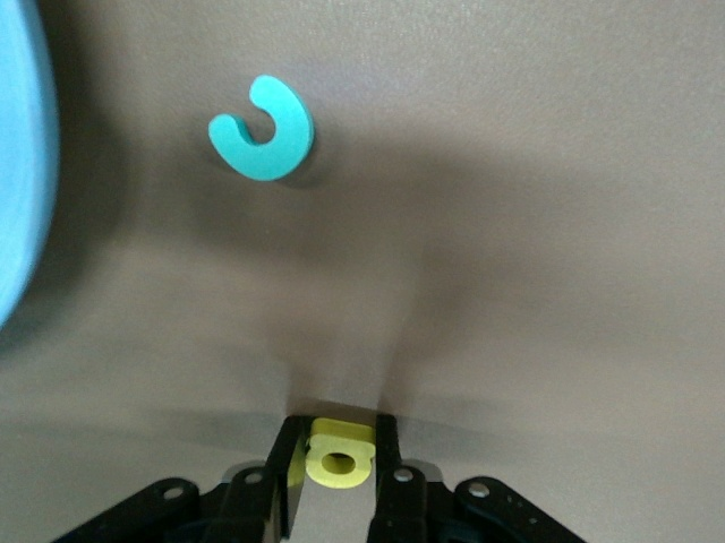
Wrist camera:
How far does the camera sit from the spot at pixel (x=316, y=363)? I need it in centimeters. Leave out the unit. 14.3
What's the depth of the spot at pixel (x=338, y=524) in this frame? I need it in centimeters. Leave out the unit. 17.3
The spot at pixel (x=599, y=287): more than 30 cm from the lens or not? no
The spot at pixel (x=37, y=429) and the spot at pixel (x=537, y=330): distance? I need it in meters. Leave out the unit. 0.175
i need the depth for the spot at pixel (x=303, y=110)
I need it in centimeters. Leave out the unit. 10.6
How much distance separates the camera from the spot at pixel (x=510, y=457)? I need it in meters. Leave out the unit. 0.158
